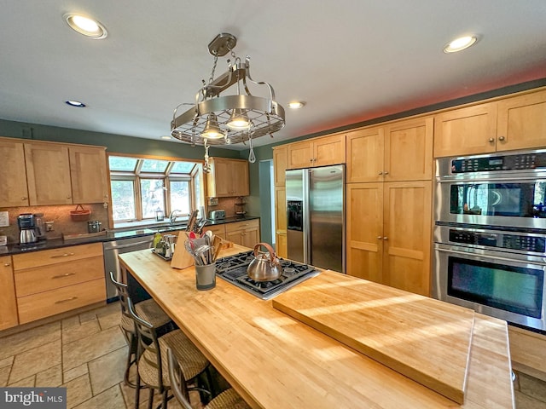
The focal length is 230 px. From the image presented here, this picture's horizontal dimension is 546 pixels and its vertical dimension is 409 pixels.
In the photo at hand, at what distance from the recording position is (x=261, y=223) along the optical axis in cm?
499

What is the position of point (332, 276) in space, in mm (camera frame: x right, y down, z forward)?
(413, 502, 1568)

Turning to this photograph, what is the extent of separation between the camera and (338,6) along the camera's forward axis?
3.72 feet

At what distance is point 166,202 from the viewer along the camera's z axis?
445 centimetres

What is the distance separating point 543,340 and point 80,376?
365cm

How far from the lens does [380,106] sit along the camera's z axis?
2.54 metres

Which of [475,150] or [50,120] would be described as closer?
[475,150]

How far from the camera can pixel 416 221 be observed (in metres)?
2.24

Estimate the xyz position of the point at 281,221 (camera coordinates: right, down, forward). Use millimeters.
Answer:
(130, 267, 3615)

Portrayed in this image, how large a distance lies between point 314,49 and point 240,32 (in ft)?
1.63

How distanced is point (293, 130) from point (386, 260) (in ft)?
7.55

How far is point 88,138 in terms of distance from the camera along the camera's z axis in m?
3.28

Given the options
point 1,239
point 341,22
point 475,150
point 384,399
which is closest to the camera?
point 384,399

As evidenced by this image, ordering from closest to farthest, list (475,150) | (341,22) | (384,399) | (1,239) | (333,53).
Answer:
(384,399)
(341,22)
(333,53)
(475,150)
(1,239)

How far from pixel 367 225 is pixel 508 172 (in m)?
1.23

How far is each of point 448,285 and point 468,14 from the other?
2040mm

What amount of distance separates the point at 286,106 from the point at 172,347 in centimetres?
239

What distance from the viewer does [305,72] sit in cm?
179

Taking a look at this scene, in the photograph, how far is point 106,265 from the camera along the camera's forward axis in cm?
298

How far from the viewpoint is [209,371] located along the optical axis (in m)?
1.43

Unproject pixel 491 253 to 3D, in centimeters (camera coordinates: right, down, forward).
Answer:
(177, 40, 182)

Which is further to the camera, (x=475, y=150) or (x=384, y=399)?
(x=475, y=150)

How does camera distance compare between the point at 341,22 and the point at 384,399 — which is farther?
the point at 341,22
